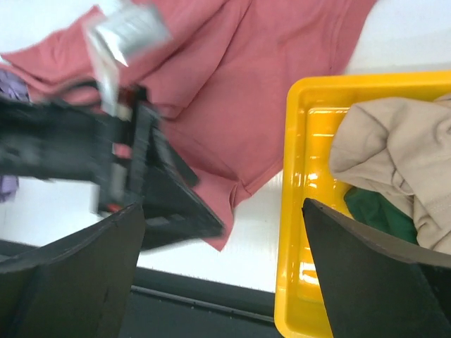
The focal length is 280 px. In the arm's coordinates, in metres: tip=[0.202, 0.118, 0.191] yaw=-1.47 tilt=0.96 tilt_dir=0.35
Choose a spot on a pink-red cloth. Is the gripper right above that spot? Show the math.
Pink-red cloth: at (220, 80)
Spot straight below the gripper: (278, 192)
Gap right in the image ≈ -0.070 m
Gap up in the image ≈ 0.140 m
Image right, in the arm's axes = (cos(yaw), sin(yaw)) = (cos(-1.47), sin(-1.47)) = (0.101, -0.995)
Image up, in the arm's axes = (-sin(yaw), cos(yaw)) = (0.995, 0.101)
Move = gap right · image right + gap up · image up = -0.070 · (0.101, -0.995) + 0.140 · (0.995, 0.101) = (0.132, 0.084) m
Target = tip + move = (0.202, 0.118) + (0.132, 0.084) = (0.334, 0.202) m
Distance to move = √(0.132² + 0.084²) = 0.156 m
Lined up (within 0.02 m)? 0.156 ≥ 0.02, so no
